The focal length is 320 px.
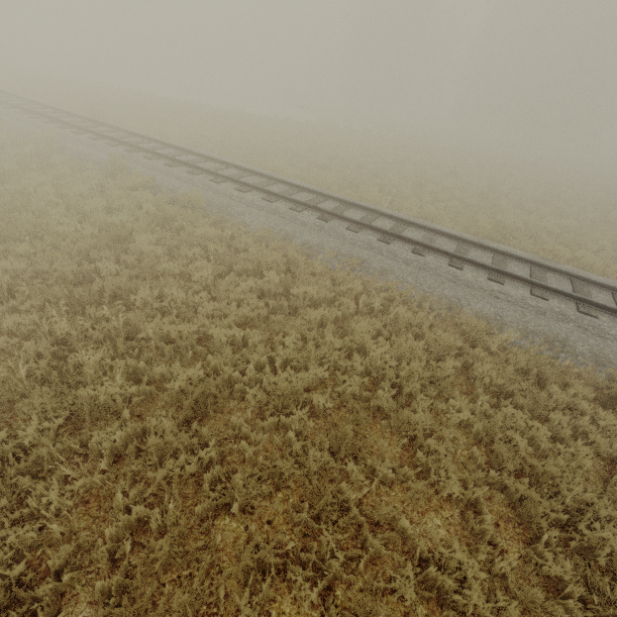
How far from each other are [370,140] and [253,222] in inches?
856

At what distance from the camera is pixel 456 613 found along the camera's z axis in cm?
336

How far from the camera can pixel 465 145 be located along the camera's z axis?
34843mm

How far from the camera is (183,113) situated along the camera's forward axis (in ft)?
80.9

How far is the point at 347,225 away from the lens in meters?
10.3

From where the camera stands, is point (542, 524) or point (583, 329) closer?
point (542, 524)

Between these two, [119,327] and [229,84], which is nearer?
[119,327]

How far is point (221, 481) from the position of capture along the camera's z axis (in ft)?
14.0

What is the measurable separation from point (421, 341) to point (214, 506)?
4774 millimetres

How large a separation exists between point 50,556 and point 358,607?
10.9 ft

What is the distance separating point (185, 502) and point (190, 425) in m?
1.08

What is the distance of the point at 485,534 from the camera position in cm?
406

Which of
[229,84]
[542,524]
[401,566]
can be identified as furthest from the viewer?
[229,84]

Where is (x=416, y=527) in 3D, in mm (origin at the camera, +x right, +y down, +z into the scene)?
(1414, 2864, 4164)

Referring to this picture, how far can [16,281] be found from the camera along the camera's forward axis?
21.3 ft

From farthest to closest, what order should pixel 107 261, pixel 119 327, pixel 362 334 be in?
pixel 107 261 > pixel 362 334 > pixel 119 327

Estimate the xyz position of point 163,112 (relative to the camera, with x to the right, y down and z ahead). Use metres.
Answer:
(-10.58, -14.36, 23.12)

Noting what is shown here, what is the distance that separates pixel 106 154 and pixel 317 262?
11522 mm

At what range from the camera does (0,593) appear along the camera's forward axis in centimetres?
292

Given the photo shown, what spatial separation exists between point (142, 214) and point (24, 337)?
5.09 meters

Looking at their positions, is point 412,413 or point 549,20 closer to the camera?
point 412,413

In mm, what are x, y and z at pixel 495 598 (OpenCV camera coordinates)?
(2039, 3159, 3469)

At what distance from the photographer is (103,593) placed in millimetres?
3165
